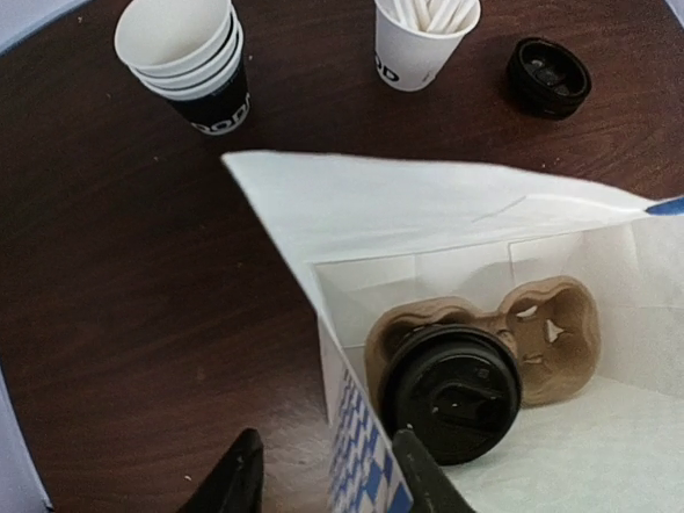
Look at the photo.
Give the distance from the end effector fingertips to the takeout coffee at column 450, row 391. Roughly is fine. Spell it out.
One hundred thirty-three millimetres.
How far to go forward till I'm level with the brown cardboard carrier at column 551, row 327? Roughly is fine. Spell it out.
Two hundred two millimetres.
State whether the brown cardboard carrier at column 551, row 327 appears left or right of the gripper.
Right.
